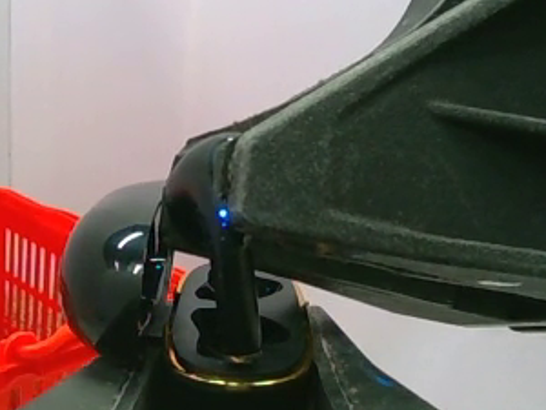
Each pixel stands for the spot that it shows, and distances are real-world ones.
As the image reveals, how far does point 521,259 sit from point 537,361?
614 millimetres

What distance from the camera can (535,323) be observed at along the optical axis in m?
0.144

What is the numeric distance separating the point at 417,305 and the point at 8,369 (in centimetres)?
30.4

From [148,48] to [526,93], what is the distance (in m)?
0.678

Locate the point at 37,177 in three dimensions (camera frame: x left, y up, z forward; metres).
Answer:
(0.286, 0.033, 0.855)

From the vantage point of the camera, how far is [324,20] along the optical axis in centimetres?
66.9

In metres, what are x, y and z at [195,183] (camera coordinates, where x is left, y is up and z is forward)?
(0.011, 0.003, 0.103)

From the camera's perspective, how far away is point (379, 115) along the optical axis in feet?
0.332

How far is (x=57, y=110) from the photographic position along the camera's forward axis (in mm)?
821

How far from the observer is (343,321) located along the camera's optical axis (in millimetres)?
731

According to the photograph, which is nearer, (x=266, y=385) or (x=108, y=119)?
(x=266, y=385)

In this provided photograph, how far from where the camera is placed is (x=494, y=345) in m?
0.675

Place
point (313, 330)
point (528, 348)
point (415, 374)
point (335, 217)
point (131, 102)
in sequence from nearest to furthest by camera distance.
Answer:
1. point (335, 217)
2. point (313, 330)
3. point (528, 348)
4. point (415, 374)
5. point (131, 102)

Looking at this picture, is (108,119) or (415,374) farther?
(108,119)

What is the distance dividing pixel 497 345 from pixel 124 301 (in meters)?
0.622

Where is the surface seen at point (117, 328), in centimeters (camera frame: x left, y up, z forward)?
(2.4, -1.9, 10.8)

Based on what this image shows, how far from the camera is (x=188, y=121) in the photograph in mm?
754

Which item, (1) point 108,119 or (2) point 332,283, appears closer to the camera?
(2) point 332,283

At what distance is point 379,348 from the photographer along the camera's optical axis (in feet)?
2.372

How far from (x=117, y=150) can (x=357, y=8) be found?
0.312m

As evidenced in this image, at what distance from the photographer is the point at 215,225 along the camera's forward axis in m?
0.098

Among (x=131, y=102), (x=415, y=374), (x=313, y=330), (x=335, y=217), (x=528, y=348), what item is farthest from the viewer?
(x=131, y=102)
